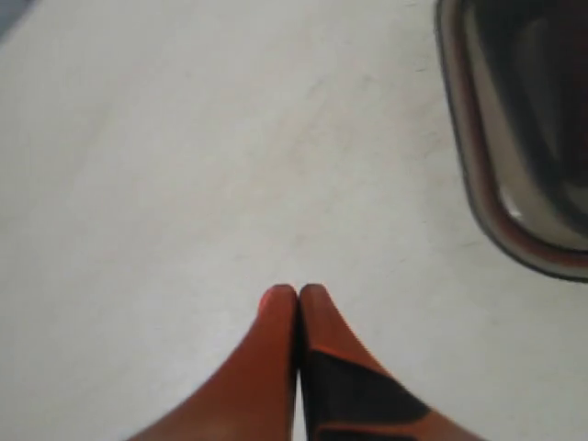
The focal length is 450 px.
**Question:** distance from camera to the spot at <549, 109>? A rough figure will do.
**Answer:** 9 in

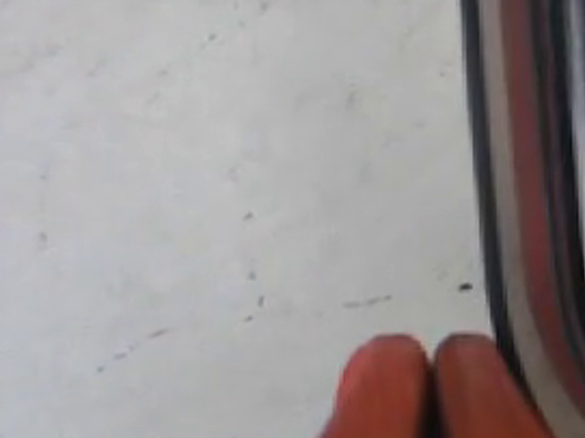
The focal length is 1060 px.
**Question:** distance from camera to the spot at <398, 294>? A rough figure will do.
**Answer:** 8 in

